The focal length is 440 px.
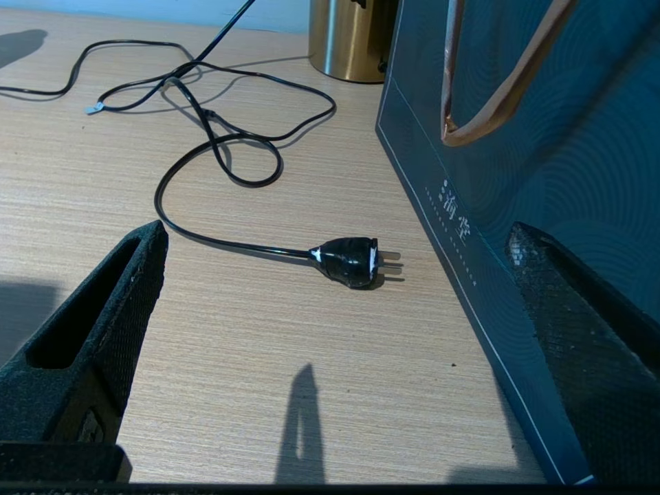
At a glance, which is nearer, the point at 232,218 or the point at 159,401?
the point at 159,401

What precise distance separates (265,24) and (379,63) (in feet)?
0.617

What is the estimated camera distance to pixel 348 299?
293 millimetres

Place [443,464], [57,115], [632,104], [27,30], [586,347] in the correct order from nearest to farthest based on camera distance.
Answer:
[586,347], [632,104], [443,464], [57,115], [27,30]

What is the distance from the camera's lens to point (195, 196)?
345mm

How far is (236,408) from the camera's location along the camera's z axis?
232 millimetres

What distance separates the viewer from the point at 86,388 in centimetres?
7.1

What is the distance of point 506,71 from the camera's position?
0.743 ft

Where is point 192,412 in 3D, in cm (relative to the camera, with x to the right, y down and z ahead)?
(-7.2, 8.7, 22.7)

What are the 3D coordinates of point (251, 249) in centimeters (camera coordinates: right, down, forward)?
(-5.5, 0.2, 30.6)

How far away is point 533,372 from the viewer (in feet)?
0.760

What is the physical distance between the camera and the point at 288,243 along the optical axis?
322 mm

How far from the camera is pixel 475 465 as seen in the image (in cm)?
22.8

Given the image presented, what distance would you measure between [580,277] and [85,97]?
476mm

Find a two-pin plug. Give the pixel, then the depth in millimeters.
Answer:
(352, 261), 288 millimeters

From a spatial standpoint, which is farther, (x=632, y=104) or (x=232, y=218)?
(x=232, y=218)

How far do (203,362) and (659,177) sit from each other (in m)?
0.224

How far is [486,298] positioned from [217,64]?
0.404 m
